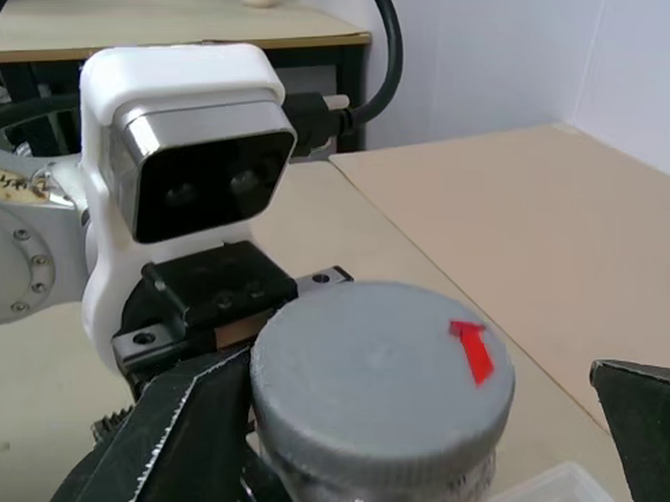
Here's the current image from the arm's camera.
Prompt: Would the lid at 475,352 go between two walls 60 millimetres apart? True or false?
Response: True.

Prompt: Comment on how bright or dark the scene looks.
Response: Fairly bright, with soft indoor light

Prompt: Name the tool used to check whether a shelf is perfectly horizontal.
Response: A spirit level

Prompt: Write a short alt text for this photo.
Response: Robot arm beside a jar with a marked top

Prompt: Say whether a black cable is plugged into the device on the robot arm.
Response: Yes, it is.

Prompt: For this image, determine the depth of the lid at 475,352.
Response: Estimated at 100 millimetres.

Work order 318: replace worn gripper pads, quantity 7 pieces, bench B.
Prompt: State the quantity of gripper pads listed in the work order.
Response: The work order lists 7 pieces.

